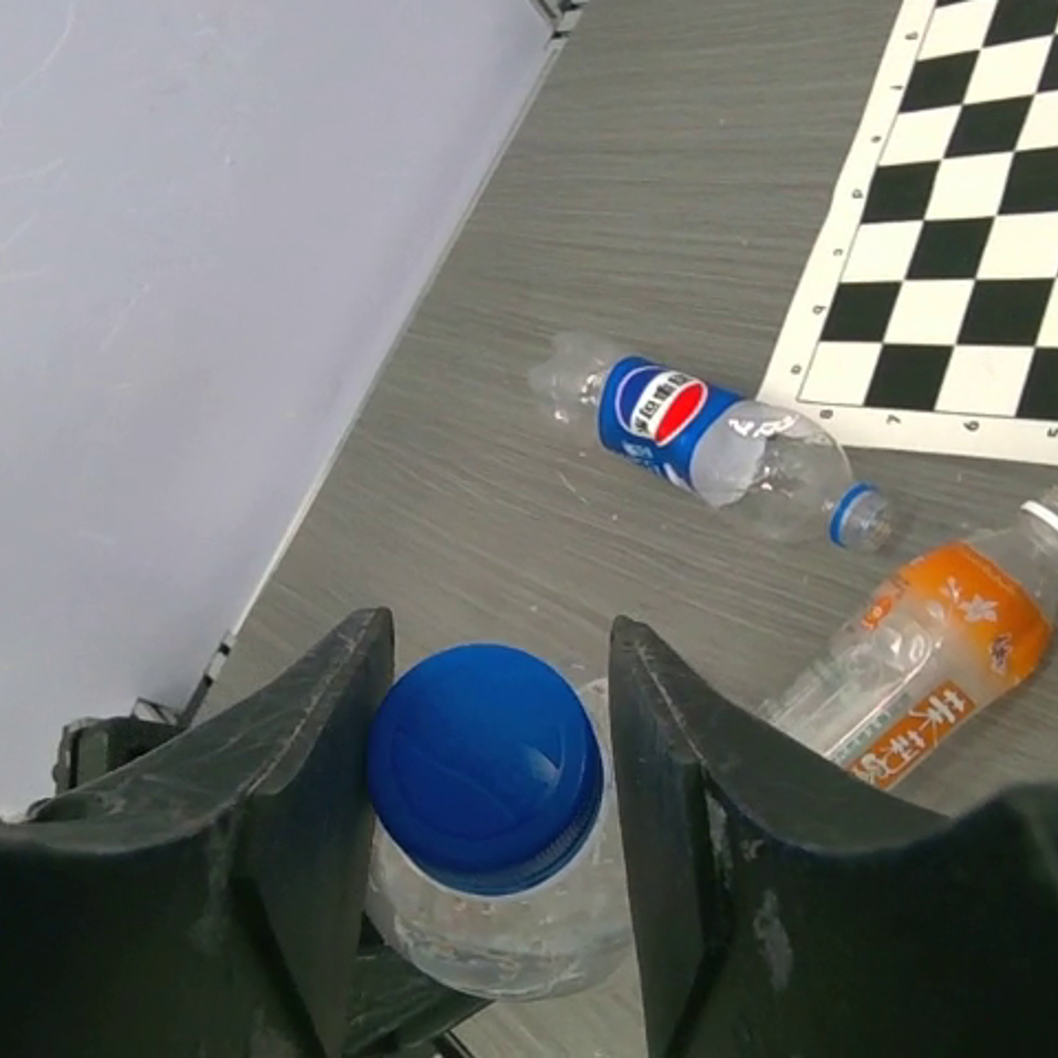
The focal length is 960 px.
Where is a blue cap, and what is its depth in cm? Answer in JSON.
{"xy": [486, 772], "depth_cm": 11.6}
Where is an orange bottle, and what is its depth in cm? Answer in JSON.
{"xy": [940, 649], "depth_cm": 35.8}
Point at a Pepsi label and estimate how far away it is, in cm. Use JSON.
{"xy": [662, 406], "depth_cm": 48.9}
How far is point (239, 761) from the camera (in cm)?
8.8
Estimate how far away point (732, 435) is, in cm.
46.4
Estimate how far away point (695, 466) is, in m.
0.474
